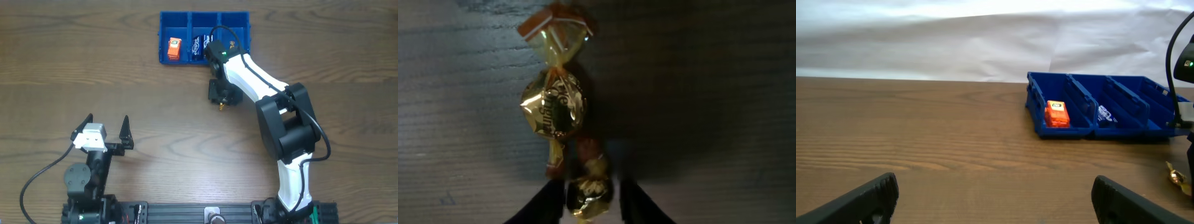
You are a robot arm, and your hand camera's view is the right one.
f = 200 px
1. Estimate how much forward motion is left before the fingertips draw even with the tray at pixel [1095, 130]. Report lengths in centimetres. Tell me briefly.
26cm in the pointing direction.
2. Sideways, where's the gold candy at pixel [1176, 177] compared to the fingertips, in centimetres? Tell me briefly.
Roughly 28cm to the right.
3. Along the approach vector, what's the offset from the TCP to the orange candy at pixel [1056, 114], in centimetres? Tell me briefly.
Around 29cm to go.
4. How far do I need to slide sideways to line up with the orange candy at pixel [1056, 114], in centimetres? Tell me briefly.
Just about 11cm to the right.
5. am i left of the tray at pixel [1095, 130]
Yes.
